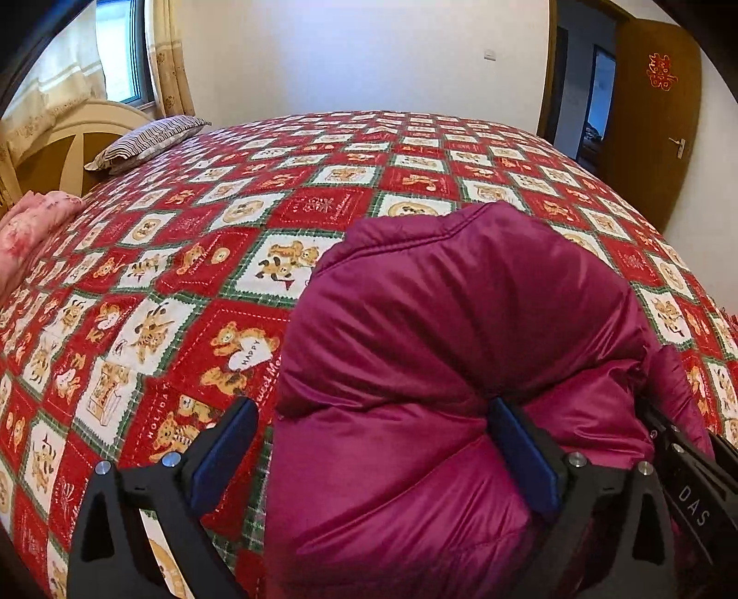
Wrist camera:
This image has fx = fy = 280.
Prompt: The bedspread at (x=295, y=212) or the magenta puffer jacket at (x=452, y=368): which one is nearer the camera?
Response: magenta puffer jacket

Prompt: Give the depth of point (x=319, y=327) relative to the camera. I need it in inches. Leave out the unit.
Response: 3.6

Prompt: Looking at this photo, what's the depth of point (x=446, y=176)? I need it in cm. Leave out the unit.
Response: 35.1

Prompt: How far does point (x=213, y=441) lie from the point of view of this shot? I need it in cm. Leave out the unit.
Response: 7.5

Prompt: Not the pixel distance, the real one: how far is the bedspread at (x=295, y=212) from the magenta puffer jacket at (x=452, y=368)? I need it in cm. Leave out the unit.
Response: 24.2

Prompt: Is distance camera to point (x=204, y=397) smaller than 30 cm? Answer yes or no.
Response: Yes.

